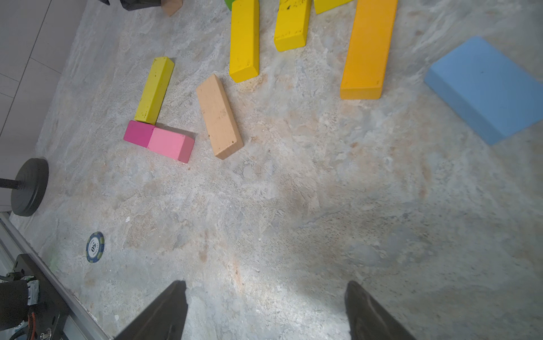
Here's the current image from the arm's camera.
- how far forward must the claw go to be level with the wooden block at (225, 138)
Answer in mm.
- 129 millimeters in the pointing direction.
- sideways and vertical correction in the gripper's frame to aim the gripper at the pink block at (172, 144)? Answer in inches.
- The in-plane displacement from the gripper axis to the pink block at (172, 144) amounts to 4.3 inches to the left and 0.8 inches up.
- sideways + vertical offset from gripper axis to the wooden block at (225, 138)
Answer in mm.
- It's 41 millimeters to the left and 36 millimeters up.
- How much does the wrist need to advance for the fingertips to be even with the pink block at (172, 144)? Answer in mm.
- Around 156 millimeters forward.
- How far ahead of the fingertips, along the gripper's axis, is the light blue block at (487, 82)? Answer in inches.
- Looks like 2.6 inches.
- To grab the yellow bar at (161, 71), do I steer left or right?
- Going by the photo, left.
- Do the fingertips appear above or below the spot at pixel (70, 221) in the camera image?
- In the camera image, the fingertips are below the spot at pixel (70, 221).
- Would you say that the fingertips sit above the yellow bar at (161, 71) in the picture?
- No.
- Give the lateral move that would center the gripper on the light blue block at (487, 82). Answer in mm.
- From here, 134 millimeters to the right.
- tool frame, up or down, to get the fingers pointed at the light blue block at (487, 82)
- The gripper should go up.
